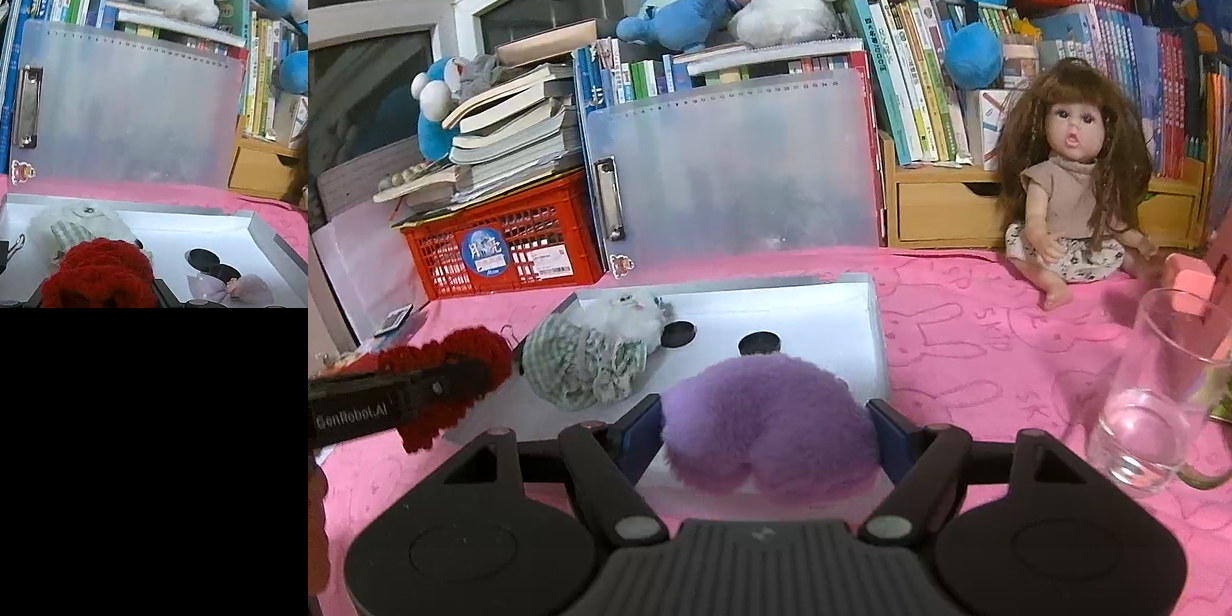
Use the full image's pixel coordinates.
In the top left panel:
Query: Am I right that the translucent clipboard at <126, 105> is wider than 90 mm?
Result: Yep.
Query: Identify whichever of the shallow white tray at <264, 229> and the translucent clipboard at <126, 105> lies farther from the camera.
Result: The farther one is the translucent clipboard.
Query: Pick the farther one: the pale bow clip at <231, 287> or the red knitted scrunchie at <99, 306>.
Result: The farther one is the pale bow clip.
